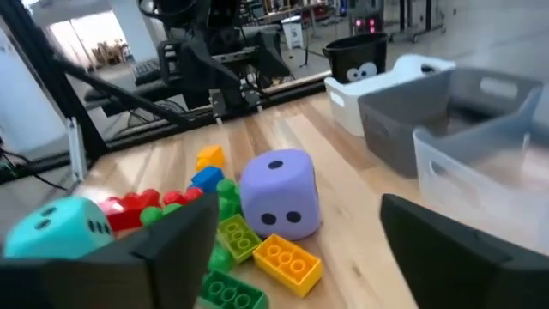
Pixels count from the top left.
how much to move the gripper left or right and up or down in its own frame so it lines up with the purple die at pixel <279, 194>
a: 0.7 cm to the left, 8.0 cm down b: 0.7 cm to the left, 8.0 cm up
a: 0.7 cm to the left, 8.0 cm down
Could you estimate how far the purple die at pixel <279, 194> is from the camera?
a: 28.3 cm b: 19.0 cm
a: 28.3 cm
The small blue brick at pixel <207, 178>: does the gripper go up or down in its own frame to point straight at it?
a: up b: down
b: down
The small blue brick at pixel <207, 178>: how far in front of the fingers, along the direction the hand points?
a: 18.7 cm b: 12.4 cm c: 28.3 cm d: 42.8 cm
c: 28.3 cm
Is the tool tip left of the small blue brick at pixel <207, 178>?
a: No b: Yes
a: No
